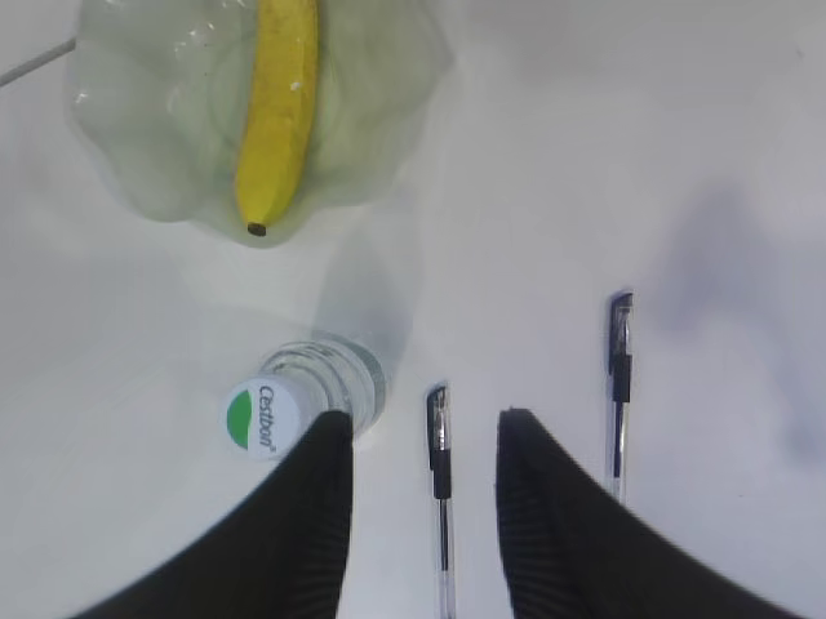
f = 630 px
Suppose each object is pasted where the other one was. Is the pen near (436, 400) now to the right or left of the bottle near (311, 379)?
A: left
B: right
A
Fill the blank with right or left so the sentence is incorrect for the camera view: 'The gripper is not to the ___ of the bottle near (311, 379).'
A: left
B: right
B
